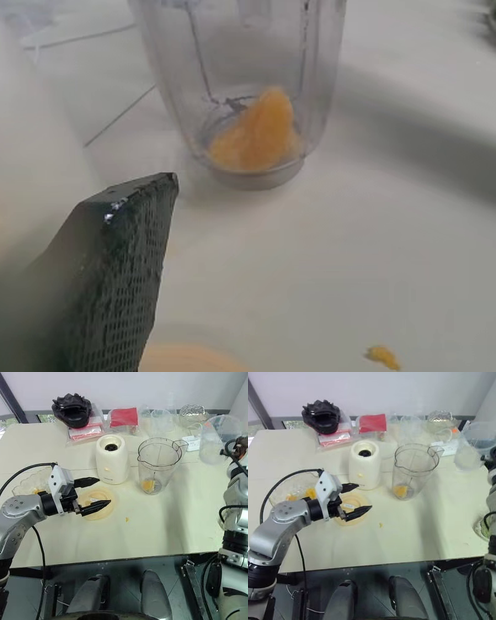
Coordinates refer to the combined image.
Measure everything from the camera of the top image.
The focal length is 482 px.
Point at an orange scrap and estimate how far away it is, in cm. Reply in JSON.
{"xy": [381, 355], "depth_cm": 24.1}
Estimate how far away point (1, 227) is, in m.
0.20
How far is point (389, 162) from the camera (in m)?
0.35
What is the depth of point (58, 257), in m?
0.06
